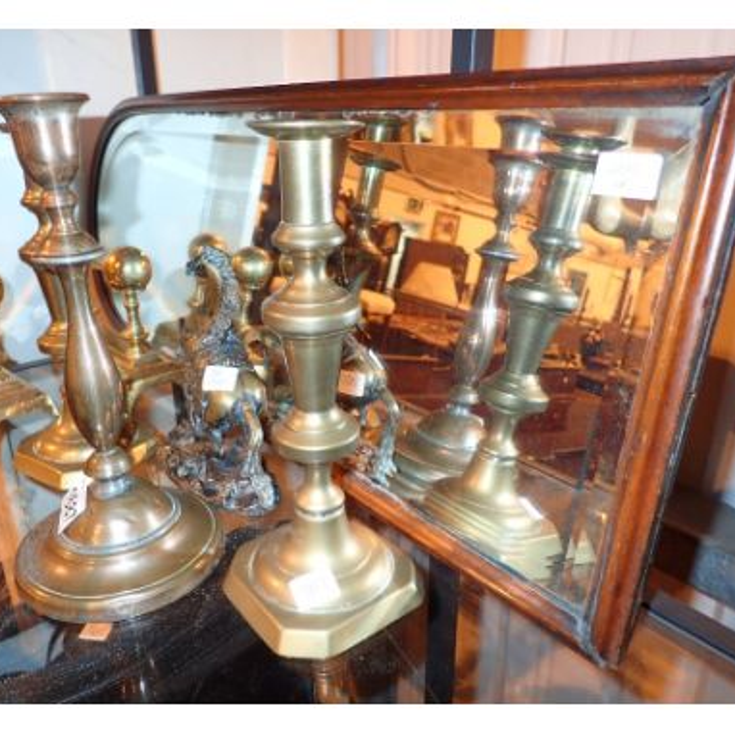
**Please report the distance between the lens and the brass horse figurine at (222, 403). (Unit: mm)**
The brass horse figurine at (222, 403) sits about 569 millimeters away.

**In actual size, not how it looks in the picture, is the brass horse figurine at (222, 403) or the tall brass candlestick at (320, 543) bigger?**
The tall brass candlestick, by longest dimension.

